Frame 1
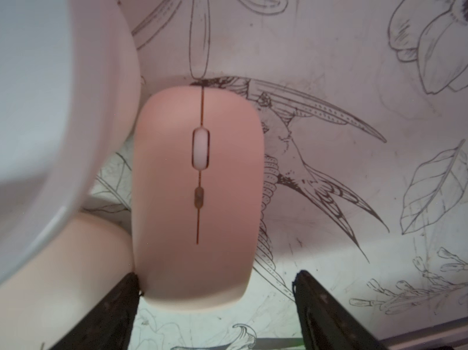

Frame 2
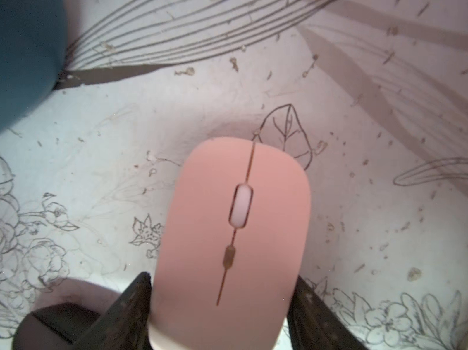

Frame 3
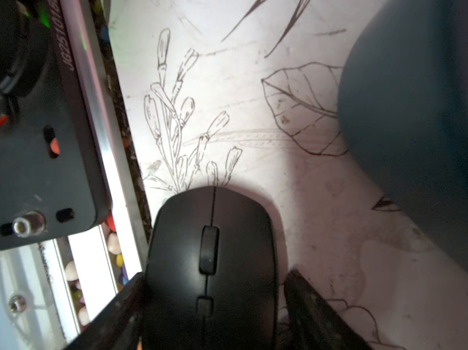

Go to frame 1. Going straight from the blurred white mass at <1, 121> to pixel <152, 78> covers 52 millimetres.
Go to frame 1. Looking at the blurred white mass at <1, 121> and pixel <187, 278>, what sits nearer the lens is the blurred white mass at <1, 121>.
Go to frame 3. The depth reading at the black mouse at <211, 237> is 82 millimetres.
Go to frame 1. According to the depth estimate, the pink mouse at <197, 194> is 84 millimetres from the camera.
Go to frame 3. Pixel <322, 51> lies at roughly 95 millimetres from the camera.
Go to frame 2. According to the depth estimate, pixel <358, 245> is 100 millimetres from the camera.
